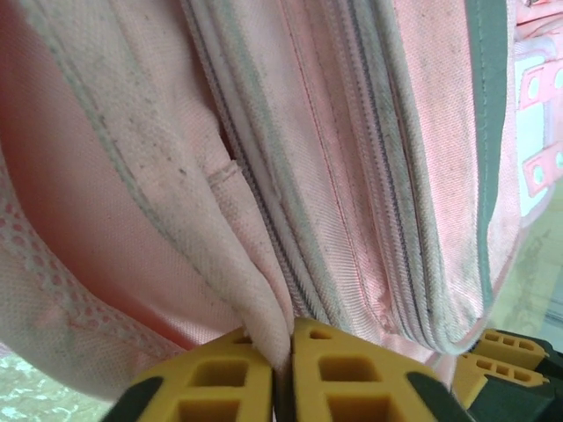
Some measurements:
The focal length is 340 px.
how far ahead of the gripper tips is the pink plastic buckle near x=542, y=81 along its axis
No need to be exact. Tell me briefly.
0.16 metres ahead.

lateral delta fingertips to the pink plastic buckle near x=542, y=81
No need to be exact. Tell me briefly.
Looks like 0.16 metres right.

Is the bag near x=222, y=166 less than 0.06 metres away from the gripper tips or not?
yes

which way in the cam pic up or down so the jaws face the pink plastic buckle near x=542, y=81
Tell me briefly.
Move up in the image.

